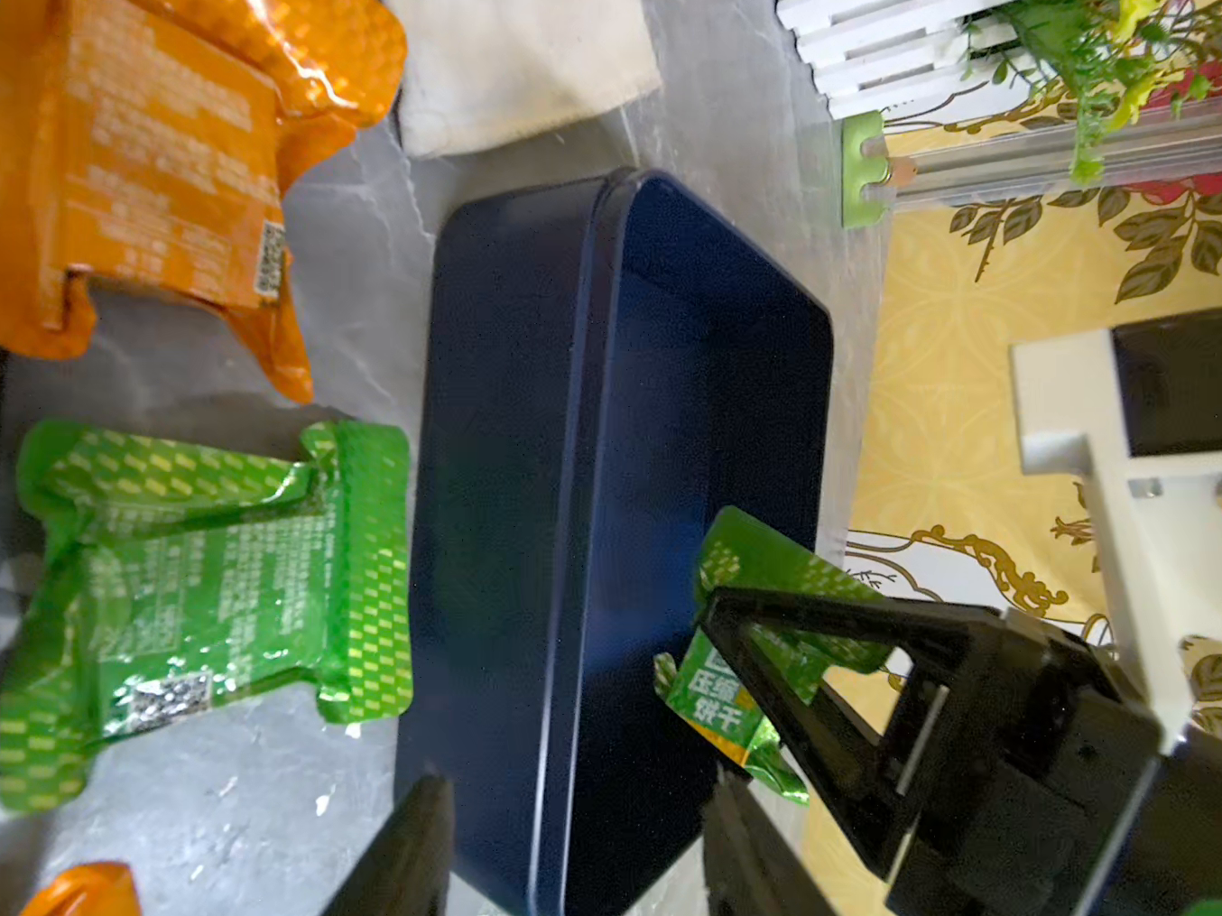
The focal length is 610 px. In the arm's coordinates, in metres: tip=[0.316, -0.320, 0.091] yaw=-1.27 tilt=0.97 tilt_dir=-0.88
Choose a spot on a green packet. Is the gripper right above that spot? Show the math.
Green packet: pixel (224, 586)
Going straight down, the gripper lands at: (323, 682)
Gap right in the picture ≈ -0.019 m
Gap up in the picture ≈ 0.027 m
Picture right, in the arm's axes = (cos(yaw), sin(yaw)) = (cos(-1.27), sin(-1.27)) = (0.296, -0.955)
Picture up, in the arm's axes = (-sin(yaw), cos(yaw)) = (0.955, 0.296)
Move = gap right × picture right + gap up × picture up = -0.019 × (0.296, -0.955) + 0.027 × (0.955, 0.296) = (0.020, 0.026) m
New position = tip + move = (0.316, -0.320) + (0.020, 0.026) = (0.336, -0.294) m
Length of the move = √(0.020² + 0.026²) = 0.033 m
Lined up (within 0.02 m)? 0.033 ≥ 0.02, so no
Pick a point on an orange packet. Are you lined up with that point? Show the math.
Orange packet: pixel (170, 74)
Going straight down, the gripper lands at: (323, 682)
Gap right in the picture ≈ -0.021 m
Gap up in the picture ≈ 0.112 m
Picture right, in the arm's axes = (cos(yaw), sin(yaw)) = (cos(-1.27), sin(-1.27)) = (0.296, -0.955)
Picture up, in the arm's axes = (-sin(yaw), cos(yaw)) = (0.955, 0.296)
Move = gap right × picture right + gap up × picture up = -0.021 × (0.296, -0.955) + 0.112 × (0.955, 0.296) = (0.101, 0.053) m
New position = tip + move = (0.316, -0.320) + (0.101, 0.053) = (0.417, -0.267) m
Length of the move = √(0.101² + 0.053²) = 0.114 m
Lined up (within 0.02 m)? 0.114 ≥ 0.02, so no
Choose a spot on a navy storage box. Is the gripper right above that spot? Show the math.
Navy storage box: pixel (627, 367)
Going straight down, the gripper lands at: (323, 682)
Gap right in the picture ≈ 0.143 m
Gap up in the picture ≈ 0.067 m
Picture right, in the arm's axes = (cos(yaw), sin(yaw)) = (cos(-1.27), sin(-1.27)) = (0.296, -0.955)
Picture up, in the arm's axes = (-sin(yaw), cos(yaw)) = (0.955, 0.296)
Move = gap right × picture right + gap up × picture up = 0.143 × (0.296, -0.955) + 0.067 × (0.955, 0.296) = (0.106, -0.117) m
New position = tip + move = (0.316, -0.320) + (0.106, -0.117) = (0.422, -0.437) m
Length of the move = √(0.106² + (-0.117)²) = 0.158 m
Lined up (within 0.02 m)? 0.158 ≥ 0.02, so no
